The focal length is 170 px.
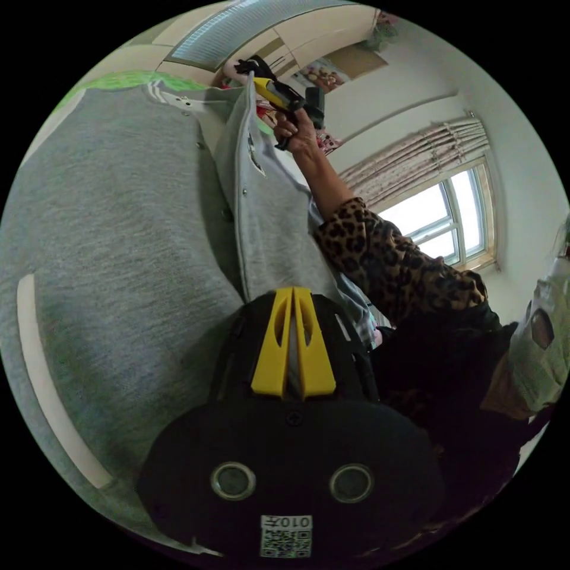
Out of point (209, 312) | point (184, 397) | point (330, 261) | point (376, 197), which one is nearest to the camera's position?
point (184, 397)

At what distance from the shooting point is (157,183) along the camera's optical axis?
119 millimetres

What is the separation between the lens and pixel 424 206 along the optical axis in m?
1.97

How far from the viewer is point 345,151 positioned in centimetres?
154.9

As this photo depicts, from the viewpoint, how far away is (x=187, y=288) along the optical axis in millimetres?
117

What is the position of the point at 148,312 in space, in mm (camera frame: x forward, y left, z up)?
(91, 96, -15)

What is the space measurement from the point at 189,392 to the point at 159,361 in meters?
0.03

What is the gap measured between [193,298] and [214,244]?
6.7cm

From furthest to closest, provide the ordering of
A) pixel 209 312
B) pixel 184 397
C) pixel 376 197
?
pixel 376 197, pixel 209 312, pixel 184 397

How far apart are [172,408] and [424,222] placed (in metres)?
3.51

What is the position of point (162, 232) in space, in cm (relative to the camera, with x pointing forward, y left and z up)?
(11.4, 10.6, 5.0)

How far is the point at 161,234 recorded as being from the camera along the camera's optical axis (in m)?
0.11

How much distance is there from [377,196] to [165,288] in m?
2.36

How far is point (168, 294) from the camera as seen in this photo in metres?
0.11

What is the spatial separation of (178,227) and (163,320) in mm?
86

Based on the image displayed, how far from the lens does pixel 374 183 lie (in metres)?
1.57

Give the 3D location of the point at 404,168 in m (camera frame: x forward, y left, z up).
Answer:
(1.336, -1.384, 1.426)

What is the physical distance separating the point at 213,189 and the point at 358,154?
2260 mm

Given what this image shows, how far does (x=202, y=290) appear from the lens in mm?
125

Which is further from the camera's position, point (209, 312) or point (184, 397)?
point (209, 312)

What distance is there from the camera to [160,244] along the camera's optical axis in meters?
0.11

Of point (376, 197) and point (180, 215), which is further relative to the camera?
point (376, 197)

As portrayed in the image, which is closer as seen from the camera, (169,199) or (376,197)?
(169,199)
